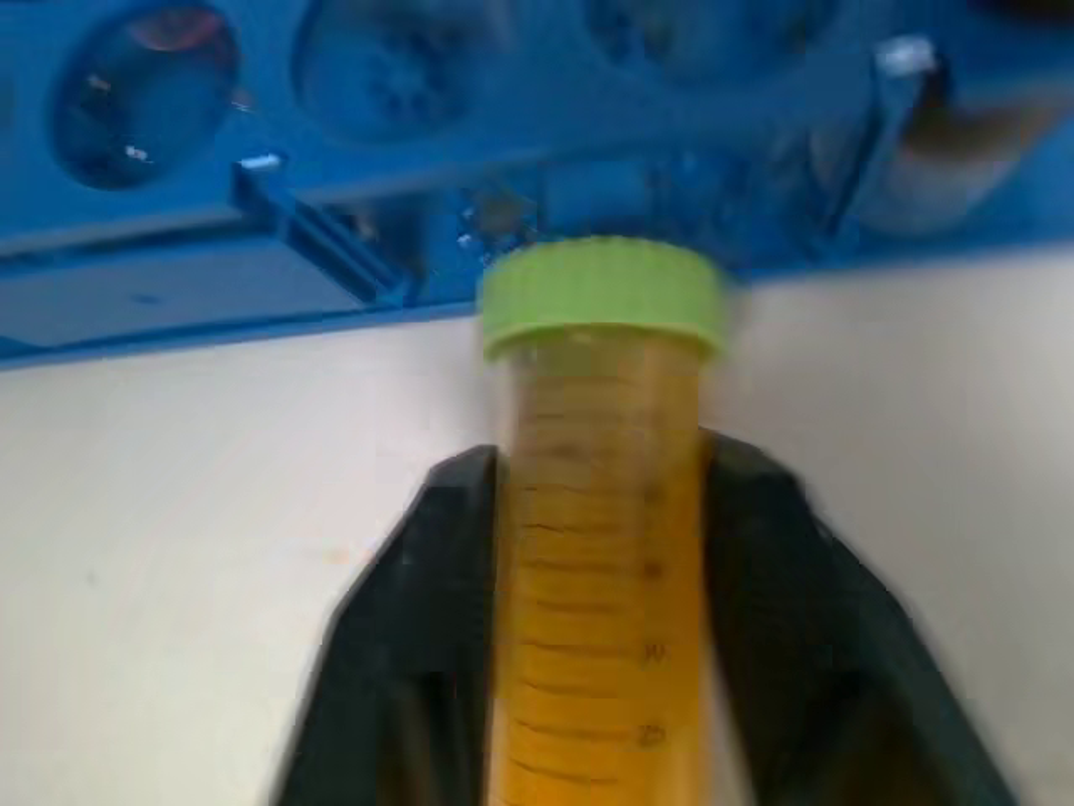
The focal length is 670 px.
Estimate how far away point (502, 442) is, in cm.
9.2
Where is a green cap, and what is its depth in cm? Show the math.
Location: (594, 281)
Edge pixels: (481, 298), (723, 293)
Apparent size = √((723 − 481)² + (298 − 293)²) = 242 px
Physical size ≈ 3.3 cm
Depth = focal length × physical size ÷ apparent size = 670 × 3.3 ÷ 242 = 9.1 cm
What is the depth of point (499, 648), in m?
0.08
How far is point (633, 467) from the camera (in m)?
0.08
